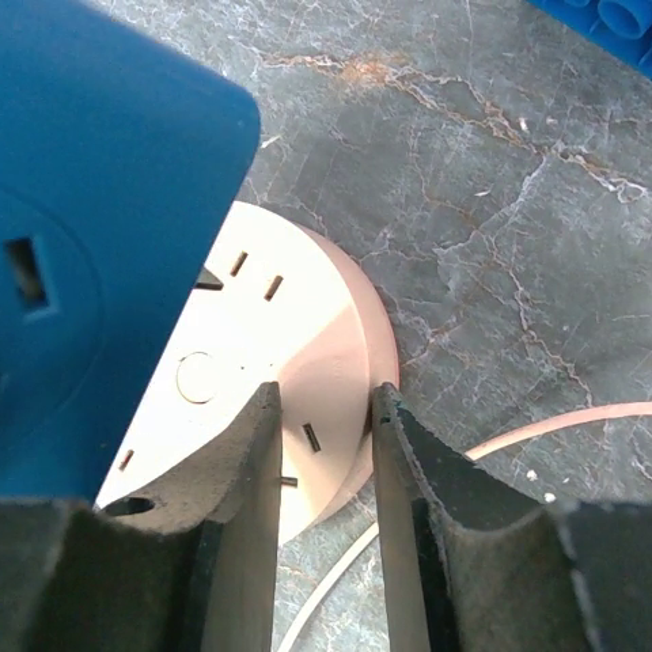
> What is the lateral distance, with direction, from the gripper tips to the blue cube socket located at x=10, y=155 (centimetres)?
2.4 cm to the left.
